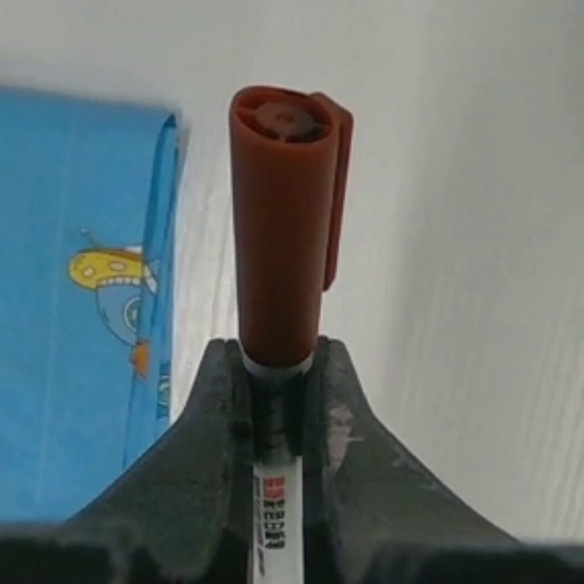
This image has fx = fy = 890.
1. In the real world, how wide is the red-brown cap in centimetres?
1.3 centimeters
2. distance camera the red-brown cap
(A) 2.7 centimeters
(B) 4.1 centimeters
(C) 9.5 centimeters
(D) 6.2 centimeters
C
